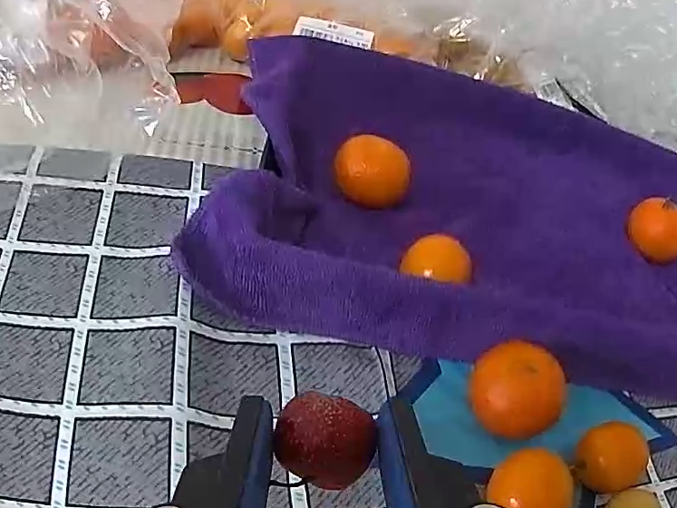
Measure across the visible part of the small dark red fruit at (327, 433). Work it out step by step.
True span ≈ 2.0 cm
Edges: (304, 480), (345, 398)
Span in the image = sqrt((345 - 304)^2 + (480 - 398)^2) = 92 px
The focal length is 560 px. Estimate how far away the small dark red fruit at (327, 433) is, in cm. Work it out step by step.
Depth = focal length * true span / span in the image = 560 * 2.0 / 92 = 12.2 cm
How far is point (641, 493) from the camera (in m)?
0.19
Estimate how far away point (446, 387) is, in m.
0.23
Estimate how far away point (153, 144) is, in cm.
29.6
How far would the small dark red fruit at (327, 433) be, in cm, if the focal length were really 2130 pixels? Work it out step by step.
Depth = focal length * true span / span in the image = 2130 * 2.0 / 92 = 46.3 cm
